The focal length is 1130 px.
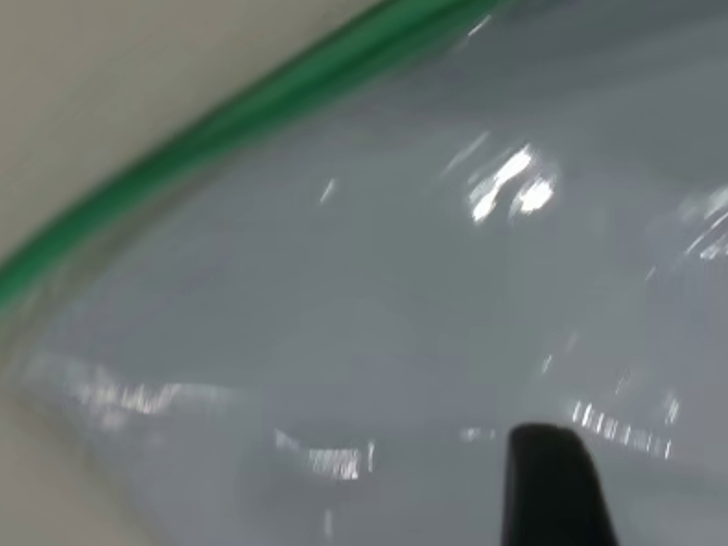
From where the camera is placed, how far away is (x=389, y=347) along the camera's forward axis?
337 mm

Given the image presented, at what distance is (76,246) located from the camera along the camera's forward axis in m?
0.346

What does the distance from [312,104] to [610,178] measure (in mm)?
94

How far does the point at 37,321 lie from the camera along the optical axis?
34.4 centimetres

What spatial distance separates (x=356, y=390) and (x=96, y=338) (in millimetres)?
80

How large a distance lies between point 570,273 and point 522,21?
3.18 inches

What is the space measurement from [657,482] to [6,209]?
0.212m

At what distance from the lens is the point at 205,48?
0.354m

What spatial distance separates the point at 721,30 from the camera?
13.66 inches

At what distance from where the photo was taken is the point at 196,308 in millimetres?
342

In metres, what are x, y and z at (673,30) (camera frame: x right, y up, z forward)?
(0.095, 0.075, 0.348)

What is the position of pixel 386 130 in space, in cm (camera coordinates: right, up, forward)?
(0.7, 4.4, 34.8)

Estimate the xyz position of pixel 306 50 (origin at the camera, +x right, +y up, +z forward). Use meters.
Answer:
(-0.018, 0.070, 0.352)

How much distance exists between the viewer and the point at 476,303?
338 mm

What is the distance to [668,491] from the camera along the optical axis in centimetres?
32.8

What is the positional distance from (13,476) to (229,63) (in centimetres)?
14.1

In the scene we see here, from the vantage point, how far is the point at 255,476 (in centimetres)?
33.4

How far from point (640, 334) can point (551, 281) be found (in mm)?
30
